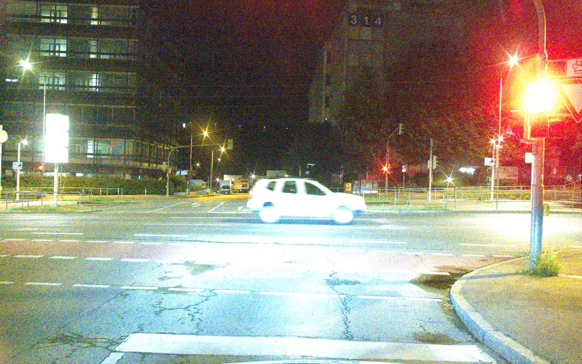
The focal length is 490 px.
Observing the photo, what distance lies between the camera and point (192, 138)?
223ft

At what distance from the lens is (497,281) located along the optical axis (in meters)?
7.92

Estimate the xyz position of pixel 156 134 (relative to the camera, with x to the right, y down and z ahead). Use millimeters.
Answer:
(-19504, -5926, 68406)

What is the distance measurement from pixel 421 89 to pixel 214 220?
40162 mm

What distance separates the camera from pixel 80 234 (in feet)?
45.0

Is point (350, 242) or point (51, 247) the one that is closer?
point (51, 247)

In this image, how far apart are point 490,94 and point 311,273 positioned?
4564 cm

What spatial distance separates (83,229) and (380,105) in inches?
1624

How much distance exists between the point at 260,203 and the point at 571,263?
10770mm

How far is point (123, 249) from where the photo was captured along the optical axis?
10759 millimetres

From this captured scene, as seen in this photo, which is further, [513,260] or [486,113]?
[486,113]

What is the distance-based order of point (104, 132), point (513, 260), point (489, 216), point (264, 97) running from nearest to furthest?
1. point (513, 260)
2. point (489, 216)
3. point (264, 97)
4. point (104, 132)

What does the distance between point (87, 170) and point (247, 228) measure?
48912mm

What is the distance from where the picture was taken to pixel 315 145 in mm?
58059

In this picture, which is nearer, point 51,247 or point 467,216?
point 51,247

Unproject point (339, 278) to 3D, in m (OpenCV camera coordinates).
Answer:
(0.72, 1.57, 8.13)

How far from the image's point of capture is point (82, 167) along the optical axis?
59.0m

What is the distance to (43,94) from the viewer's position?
58.7 meters

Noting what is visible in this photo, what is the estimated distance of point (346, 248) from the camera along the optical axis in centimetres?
1178

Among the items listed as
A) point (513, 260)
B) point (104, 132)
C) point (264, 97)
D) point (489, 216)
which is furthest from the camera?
point (104, 132)

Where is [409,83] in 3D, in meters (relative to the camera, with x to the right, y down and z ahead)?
(12.42, -9.96, 53.58)

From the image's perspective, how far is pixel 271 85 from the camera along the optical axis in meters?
27.6

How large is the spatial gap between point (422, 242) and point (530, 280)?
5451 mm
